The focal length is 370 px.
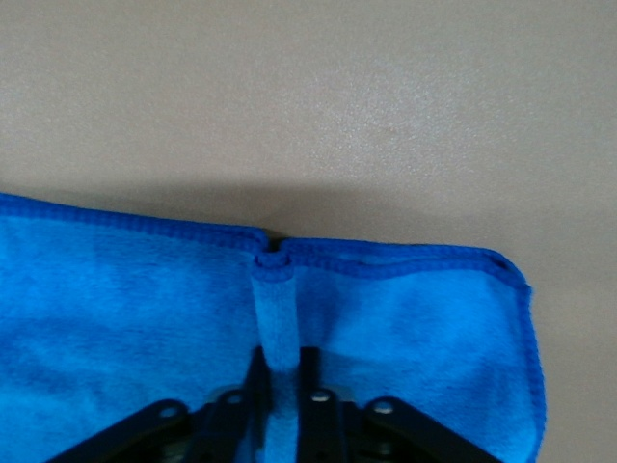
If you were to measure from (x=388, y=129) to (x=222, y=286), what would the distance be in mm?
87

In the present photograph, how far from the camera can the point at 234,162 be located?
0.137 meters

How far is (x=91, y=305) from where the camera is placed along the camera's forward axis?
14.9 cm

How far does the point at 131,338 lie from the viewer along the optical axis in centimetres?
15.2

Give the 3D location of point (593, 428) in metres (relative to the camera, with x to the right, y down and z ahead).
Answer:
(0.116, 0.081, 0.153)

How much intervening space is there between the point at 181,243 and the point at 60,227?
0.156ft

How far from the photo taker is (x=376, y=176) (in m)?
0.137

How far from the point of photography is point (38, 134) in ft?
0.443

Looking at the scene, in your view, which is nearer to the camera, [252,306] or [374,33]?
[374,33]

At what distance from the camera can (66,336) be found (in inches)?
5.95

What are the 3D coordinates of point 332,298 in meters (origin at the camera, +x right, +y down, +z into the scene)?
(0.008, 0.026, 0.147)

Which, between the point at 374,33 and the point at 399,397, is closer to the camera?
the point at 374,33

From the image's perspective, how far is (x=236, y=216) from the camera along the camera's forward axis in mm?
141

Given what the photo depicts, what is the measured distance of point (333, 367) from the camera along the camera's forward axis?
15.2cm

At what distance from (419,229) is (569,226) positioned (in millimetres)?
56

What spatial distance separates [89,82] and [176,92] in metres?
0.032

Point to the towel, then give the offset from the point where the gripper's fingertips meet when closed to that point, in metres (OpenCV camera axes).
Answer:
[404,319], offset (0.048, -0.025, -0.015)
